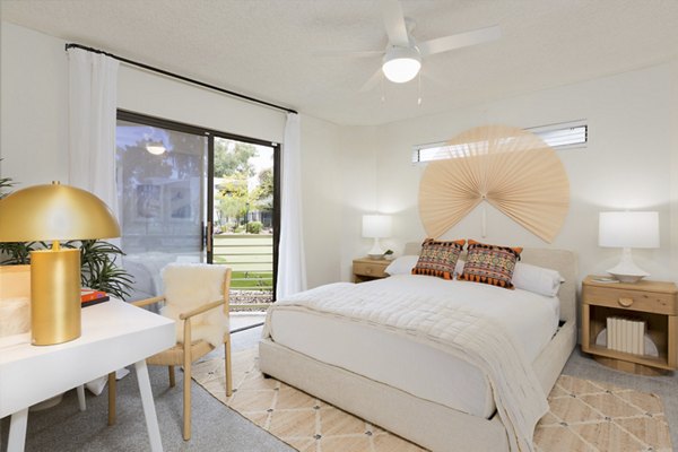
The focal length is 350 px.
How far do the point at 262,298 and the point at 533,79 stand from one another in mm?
3841

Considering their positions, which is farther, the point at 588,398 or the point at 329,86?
the point at 329,86

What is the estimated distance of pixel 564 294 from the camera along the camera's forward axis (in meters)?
3.33

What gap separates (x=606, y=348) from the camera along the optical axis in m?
2.97

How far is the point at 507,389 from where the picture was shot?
1.66 meters

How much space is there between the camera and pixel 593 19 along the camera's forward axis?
2344 mm

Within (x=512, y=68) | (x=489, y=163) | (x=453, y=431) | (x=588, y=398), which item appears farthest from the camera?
(x=489, y=163)

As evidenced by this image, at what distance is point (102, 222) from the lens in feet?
4.09

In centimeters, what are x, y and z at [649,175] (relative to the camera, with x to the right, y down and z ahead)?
(272, -44, 309)

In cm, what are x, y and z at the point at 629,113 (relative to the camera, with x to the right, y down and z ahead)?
(262, -101, 317)

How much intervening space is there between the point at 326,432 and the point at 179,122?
9.79ft

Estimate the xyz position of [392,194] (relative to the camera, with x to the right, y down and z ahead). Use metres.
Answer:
(0.73, -0.42, 4.80)

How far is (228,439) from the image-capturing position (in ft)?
6.44

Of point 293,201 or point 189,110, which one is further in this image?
point 293,201

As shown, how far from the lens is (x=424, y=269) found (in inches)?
143

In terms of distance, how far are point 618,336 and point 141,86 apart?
4.59m

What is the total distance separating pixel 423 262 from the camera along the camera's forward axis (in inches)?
145

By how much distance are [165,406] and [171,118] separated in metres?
2.45

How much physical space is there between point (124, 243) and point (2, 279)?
1.75 m

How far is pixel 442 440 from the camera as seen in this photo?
1.75 m

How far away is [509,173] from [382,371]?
2780 mm

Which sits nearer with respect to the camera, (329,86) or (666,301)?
(666,301)

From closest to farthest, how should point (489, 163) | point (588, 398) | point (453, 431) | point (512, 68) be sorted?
point (453, 431) < point (588, 398) < point (512, 68) < point (489, 163)
